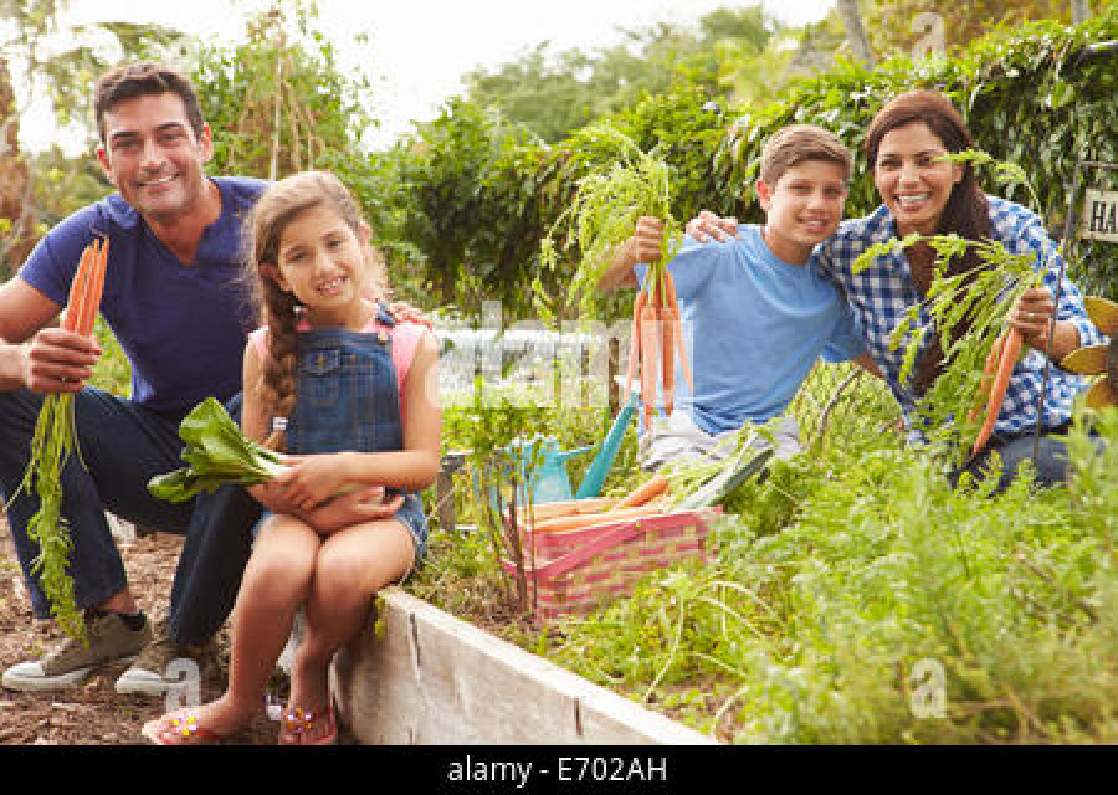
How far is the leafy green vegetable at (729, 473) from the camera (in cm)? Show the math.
Opposite edges: (692, 510), (770, 441)
Actual size ≈ 25.3 cm
Size in pixels = √((770 - 692)² + (510 - 441)²) = 104 px
Focal length ≈ 1030 px
Distance from the camera = focal length · actual size / size in pixels = 1030 · 25.3 / 104 = 250.6 cm
